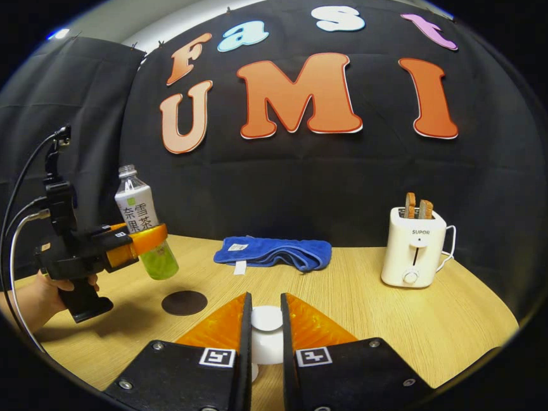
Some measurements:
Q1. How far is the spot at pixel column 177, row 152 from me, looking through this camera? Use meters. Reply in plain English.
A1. The distance from the camera to the spot at pixel column 177, row 152 is 0.692 m.

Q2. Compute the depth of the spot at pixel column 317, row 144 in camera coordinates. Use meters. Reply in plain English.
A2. The range from the camera to the spot at pixel column 317, row 144 is 0.520 m.

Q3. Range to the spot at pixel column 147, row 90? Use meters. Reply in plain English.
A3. The estimated depth of the spot at pixel column 147, row 90 from the camera is 0.737 m.

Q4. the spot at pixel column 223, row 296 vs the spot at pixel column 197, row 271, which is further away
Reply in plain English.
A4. Of the two, the spot at pixel column 223, row 296 and the spot at pixel column 197, row 271, the farther is the spot at pixel column 197, row 271.

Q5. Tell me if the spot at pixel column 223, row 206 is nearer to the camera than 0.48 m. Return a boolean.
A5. False

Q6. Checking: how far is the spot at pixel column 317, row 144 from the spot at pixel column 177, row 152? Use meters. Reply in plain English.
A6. The Euclidean distance from the spot at pixel column 317, row 144 to the spot at pixel column 177, row 152 measures 0.521 m.

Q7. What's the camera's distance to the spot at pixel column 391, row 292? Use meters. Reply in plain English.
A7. The camera is separated from the spot at pixel column 391, row 292 by 0.320 m.

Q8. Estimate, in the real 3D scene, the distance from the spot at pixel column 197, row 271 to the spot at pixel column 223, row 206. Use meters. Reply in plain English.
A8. Straight-line distance, the spot at pixel column 197, row 271 to the spot at pixel column 223, row 206: 0.281 m.

